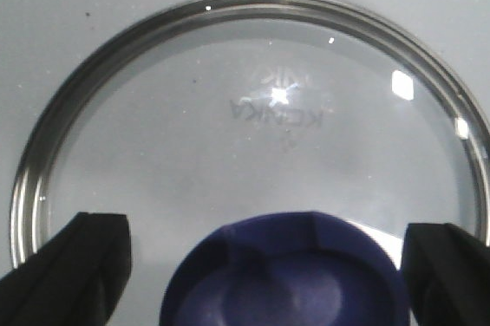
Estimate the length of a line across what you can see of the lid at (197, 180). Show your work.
True size ≈ 17.4 cm
Endpoints: (12, 249), (461, 84)
Size in the image = √((461 - 12)² + (249 - 84)²) = 478 px
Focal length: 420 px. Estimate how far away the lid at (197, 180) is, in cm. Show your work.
Distance from the camera = focal length × true size / size in the image = 420 × 17.4 / 478 = 15.3 cm
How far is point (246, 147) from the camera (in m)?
0.157
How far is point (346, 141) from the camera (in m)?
0.159
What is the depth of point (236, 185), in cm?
15.9
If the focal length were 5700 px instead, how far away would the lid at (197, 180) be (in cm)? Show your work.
Distance from the camera = focal length × true size / size in the image = 5700 × 17.4 / 478 = 207.5 cm
